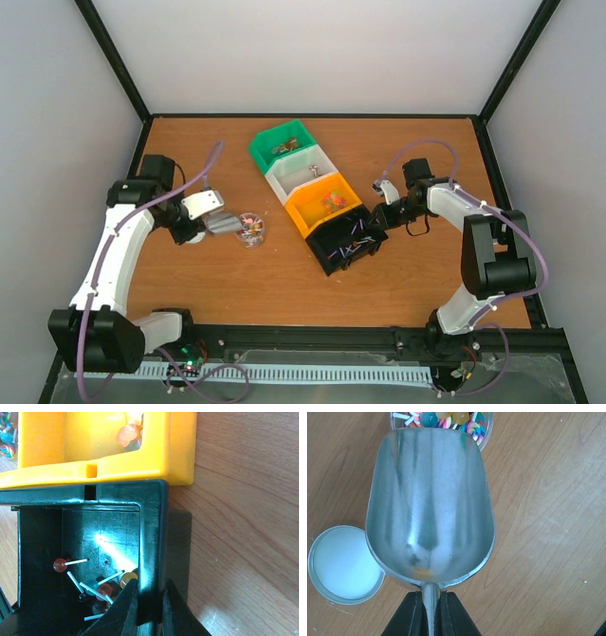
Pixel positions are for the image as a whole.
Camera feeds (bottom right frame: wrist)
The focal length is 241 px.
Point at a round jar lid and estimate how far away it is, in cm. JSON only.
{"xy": [345, 564], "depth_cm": 26.1}
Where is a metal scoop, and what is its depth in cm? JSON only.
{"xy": [430, 507], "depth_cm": 11.4}
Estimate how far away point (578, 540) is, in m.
0.241
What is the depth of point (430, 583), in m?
0.086
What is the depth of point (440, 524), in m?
0.112
